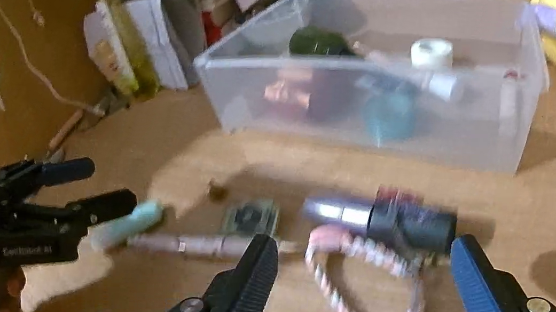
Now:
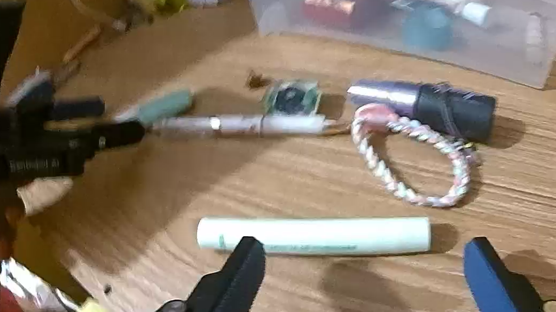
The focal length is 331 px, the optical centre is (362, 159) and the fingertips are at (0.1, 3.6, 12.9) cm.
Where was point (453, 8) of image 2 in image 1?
[419, 83]
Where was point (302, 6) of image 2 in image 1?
[262, 99]
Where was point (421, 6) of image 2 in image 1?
[384, 85]
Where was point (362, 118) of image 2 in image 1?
[314, 245]
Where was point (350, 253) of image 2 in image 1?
out of view
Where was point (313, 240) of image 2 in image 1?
out of view
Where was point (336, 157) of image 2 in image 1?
[293, 283]
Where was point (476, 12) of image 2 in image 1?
[443, 86]
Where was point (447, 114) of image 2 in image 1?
[401, 237]
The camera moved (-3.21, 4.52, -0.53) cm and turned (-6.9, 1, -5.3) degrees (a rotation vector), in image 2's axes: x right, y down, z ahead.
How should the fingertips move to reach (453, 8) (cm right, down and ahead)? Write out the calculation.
Match in image 1: (419, 83)
Lens distortion: too large to triangulate
Depth ≈ 20.1 cm
Right of the camera ≈ 6.2 cm
Down from the camera ≈ -10.2 cm
Offset = (right, down, depth) − fingertips = (6.2, -10.2, 20.1) − (0.1, 3.6, 12.9) = (6.1, -13.8, 7.2) cm
Between the fingers? no
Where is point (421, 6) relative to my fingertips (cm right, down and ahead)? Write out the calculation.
Match in image 1: (384, 85)
Lens distortion: too large to triangulate
Depth ≈ 21.1 cm
Right of the camera ≈ 4.1 cm
Down from the camera ≈ -10.7 cm
Offset = (right, down, depth) − fingertips = (4.1, -10.7, 21.1) − (0.1, 3.6, 12.9) = (4.0, -14.3, 8.2) cm
Between the fingers? no
